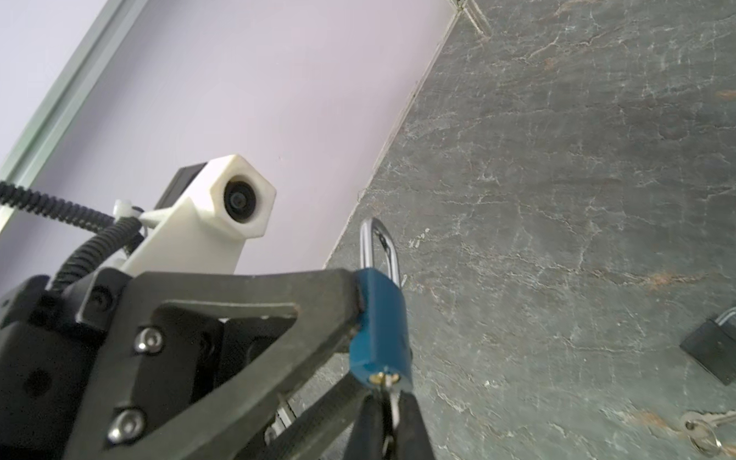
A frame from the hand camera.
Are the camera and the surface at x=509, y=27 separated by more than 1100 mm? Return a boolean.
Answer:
false
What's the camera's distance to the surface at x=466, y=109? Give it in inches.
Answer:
20.7 in
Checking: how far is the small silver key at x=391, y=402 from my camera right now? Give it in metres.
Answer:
0.092 m
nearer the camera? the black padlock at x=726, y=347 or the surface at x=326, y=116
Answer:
the black padlock at x=726, y=347
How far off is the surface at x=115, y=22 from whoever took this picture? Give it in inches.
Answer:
16.4 in
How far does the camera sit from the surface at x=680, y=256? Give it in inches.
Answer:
11.5 in
